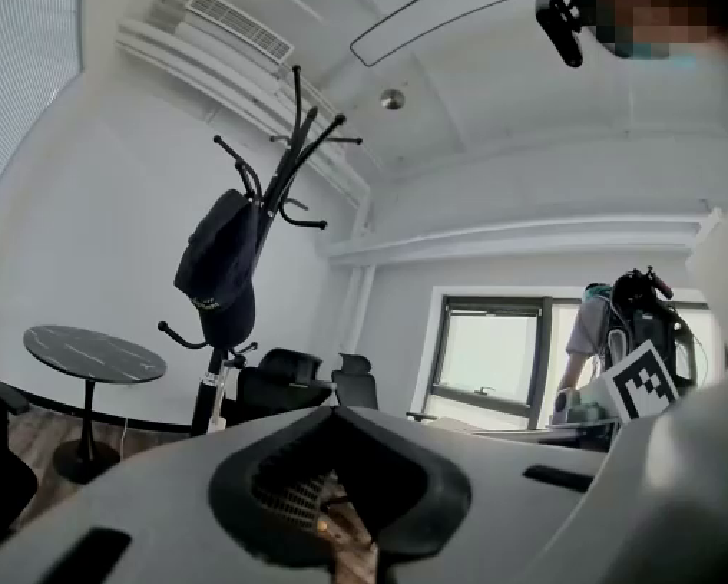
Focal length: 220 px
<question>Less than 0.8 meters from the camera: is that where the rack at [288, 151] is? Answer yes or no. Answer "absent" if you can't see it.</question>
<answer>yes</answer>
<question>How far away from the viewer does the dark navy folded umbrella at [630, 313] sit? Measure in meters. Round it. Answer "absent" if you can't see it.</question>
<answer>absent</answer>
